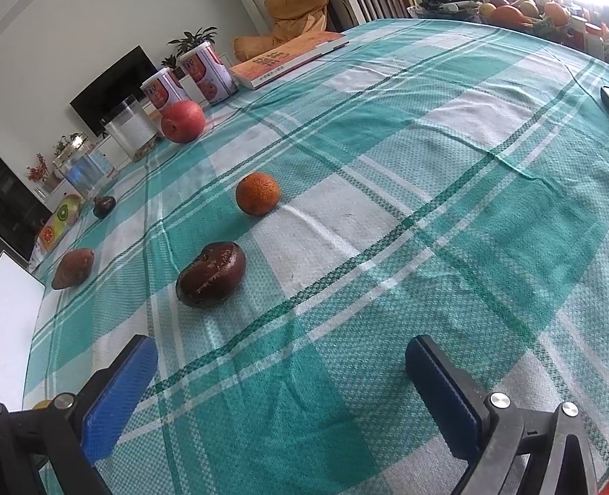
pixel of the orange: (257, 194)
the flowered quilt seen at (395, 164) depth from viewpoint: Flowered quilt not visible.
